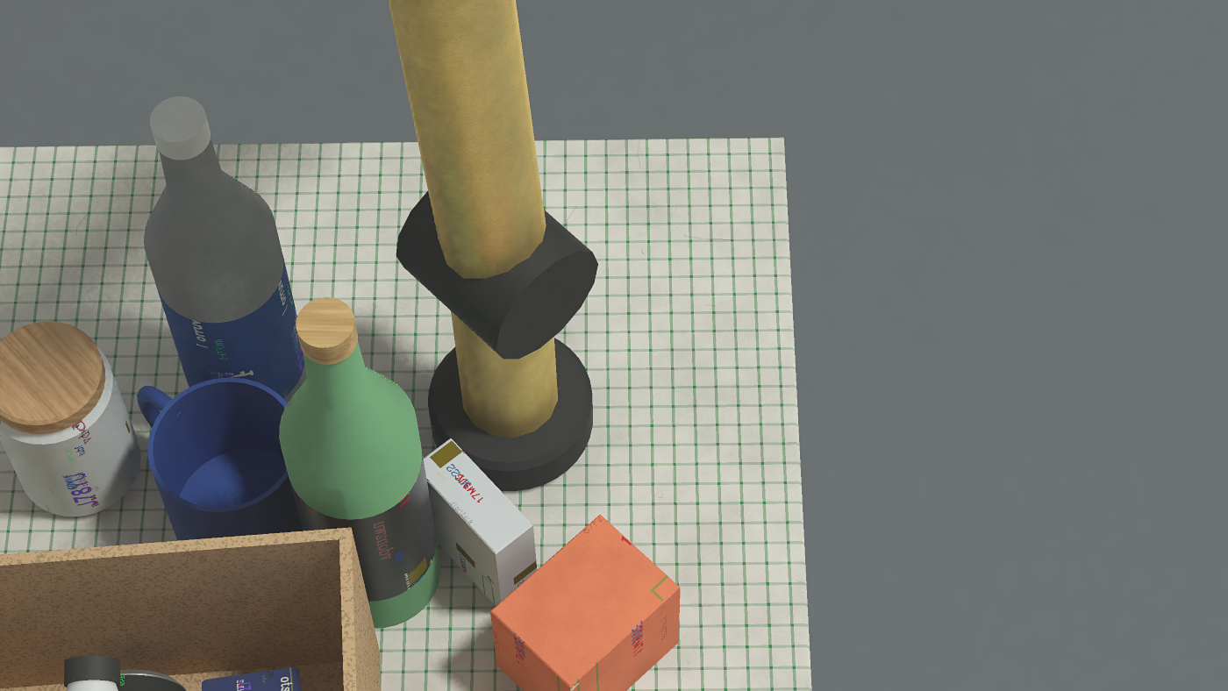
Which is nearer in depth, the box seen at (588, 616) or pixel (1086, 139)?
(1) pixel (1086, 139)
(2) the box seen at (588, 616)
(2)
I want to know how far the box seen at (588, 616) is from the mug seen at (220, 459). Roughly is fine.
0.3 m
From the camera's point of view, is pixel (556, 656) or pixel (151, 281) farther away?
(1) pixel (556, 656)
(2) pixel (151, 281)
(2)
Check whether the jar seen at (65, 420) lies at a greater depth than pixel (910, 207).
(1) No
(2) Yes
(1)
